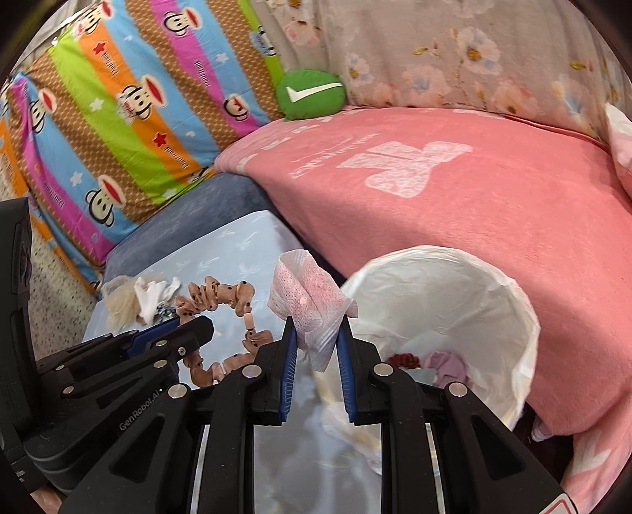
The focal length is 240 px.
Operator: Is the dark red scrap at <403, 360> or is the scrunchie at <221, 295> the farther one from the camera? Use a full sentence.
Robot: From the camera's viewpoint, the farther of the dark red scrap at <403, 360> and the scrunchie at <221, 295> is the dark red scrap.
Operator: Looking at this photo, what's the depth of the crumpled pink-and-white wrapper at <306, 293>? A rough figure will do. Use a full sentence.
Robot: The scene depth at the crumpled pink-and-white wrapper at <306, 293> is 12 centimeters.
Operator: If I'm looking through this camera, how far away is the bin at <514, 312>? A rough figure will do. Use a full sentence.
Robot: In this image, the depth of the bin at <514, 312> is roughly 21 centimeters.
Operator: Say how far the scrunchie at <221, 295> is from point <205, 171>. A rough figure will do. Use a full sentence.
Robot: The direct distance between the scrunchie at <221, 295> and point <205, 171> works out to 110 centimeters.
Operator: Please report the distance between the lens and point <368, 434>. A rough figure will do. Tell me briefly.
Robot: Point <368, 434> has a depth from the camera of 17 centimeters.
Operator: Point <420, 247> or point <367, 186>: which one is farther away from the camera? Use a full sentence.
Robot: Of point <420, 247> and point <367, 186>, the camera is farther from point <367, 186>.
